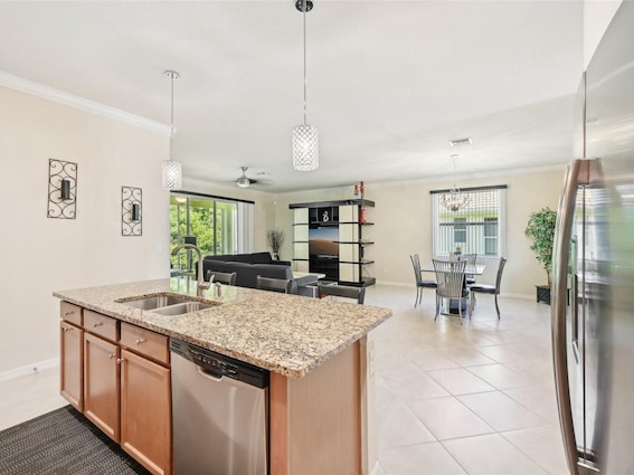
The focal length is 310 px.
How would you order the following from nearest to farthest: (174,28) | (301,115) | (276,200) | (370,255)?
1. (174,28)
2. (301,115)
3. (370,255)
4. (276,200)

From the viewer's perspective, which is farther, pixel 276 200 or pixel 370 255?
pixel 276 200

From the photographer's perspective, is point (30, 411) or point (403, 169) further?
point (403, 169)

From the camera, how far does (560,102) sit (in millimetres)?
3276

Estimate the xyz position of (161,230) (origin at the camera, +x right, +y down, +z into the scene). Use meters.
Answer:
(-1.96, -0.08, 3.93)

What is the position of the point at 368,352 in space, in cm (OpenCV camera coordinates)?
(26, 59, 162)

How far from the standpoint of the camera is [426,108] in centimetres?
344

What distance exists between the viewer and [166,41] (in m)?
2.24

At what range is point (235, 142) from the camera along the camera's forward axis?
4.60m

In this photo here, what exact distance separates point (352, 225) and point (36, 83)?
20.7ft

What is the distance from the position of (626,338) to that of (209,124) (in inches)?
162

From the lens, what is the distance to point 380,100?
10.6ft

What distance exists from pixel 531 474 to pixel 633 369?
1.81m

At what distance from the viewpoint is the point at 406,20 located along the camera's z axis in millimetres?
2067

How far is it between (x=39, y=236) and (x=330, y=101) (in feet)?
10.2

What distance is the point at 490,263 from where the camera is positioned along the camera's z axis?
265 inches

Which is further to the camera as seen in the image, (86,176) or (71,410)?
(86,176)

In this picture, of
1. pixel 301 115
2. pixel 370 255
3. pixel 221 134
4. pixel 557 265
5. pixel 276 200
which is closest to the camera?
pixel 557 265

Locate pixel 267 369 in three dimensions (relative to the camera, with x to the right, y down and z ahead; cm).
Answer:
(-17, 47, 111)

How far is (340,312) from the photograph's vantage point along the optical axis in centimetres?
174

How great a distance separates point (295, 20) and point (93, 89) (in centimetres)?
219

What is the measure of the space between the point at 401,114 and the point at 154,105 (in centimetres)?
270

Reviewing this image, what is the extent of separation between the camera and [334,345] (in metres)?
1.24
